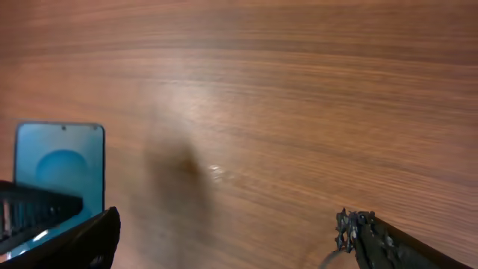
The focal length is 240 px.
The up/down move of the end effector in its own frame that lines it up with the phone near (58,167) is 0.046 m down.
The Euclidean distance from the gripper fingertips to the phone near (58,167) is 0.201 m.
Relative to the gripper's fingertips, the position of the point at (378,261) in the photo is lower.
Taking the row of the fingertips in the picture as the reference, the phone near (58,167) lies above it.
